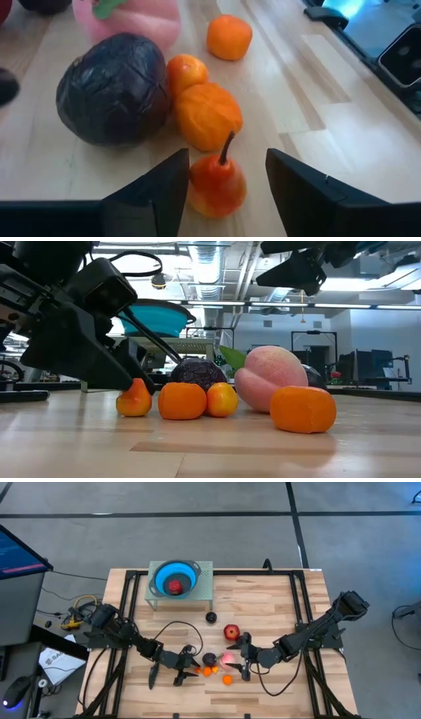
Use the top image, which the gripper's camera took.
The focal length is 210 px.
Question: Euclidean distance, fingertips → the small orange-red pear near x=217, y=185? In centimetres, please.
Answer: 1.7

